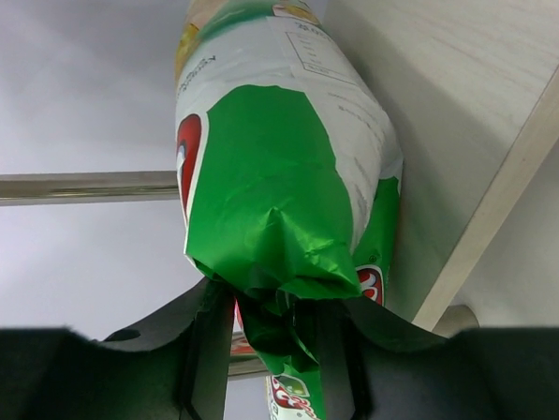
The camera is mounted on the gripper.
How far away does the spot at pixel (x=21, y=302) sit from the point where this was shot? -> Depth: 55.3cm.
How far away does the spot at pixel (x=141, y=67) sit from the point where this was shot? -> Depth: 38.3cm.
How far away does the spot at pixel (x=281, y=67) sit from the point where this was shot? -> Depth: 13.1cm.
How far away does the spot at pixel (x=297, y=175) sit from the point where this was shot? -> Depth: 9.7cm.
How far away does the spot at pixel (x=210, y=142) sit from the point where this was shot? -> Depth: 11.5cm.
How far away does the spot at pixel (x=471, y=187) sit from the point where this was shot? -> Depth: 13.3cm.
